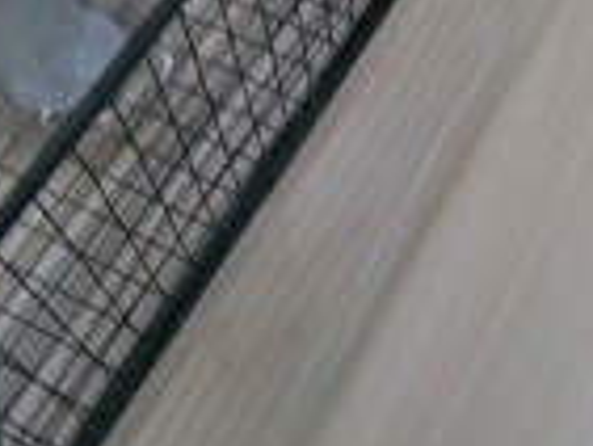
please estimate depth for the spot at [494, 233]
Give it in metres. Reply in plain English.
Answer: 0.28 m or so.
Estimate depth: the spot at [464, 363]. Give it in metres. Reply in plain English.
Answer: Around 0.26 m.
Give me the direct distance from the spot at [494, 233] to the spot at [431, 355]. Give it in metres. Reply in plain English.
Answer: My estimate is 0.04 m.
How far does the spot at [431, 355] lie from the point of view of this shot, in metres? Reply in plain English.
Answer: The depth is 0.27 m.
